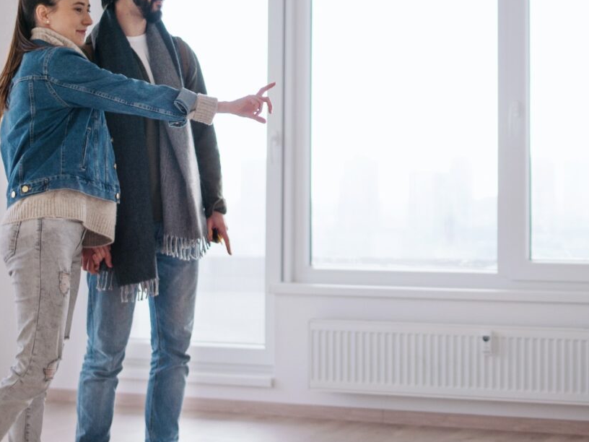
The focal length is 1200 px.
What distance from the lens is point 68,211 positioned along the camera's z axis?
3101mm

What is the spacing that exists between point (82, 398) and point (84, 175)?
762mm

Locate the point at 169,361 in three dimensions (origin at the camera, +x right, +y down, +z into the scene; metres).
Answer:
(-0.37, 0.41, 3.62)

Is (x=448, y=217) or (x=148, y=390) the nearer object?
(x=148, y=390)

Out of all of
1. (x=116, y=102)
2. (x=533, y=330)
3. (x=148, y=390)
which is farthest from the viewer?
(x=533, y=330)

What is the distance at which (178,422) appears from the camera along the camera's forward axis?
3.83 meters

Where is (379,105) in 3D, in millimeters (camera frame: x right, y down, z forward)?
(364, -494, 5110)

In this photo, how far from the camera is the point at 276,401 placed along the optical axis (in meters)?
5.16

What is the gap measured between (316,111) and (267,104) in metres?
1.81

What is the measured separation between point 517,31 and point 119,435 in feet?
7.33

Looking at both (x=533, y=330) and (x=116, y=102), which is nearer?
(x=116, y=102)

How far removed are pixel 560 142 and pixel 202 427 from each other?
6.01 feet

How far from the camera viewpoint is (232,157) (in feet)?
17.6

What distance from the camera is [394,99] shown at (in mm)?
5085

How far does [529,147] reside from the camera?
4.84 m

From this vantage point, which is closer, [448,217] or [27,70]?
[27,70]

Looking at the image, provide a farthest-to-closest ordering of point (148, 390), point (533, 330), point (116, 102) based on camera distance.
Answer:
1. point (533, 330)
2. point (148, 390)
3. point (116, 102)

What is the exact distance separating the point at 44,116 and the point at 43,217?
25cm

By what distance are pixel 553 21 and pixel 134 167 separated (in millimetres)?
2133

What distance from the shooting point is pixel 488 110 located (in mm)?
4929

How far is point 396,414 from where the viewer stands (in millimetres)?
4932

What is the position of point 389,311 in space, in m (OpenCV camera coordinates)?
(0.39, 0.37, 4.97)

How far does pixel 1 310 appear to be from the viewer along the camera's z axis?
18.5 ft
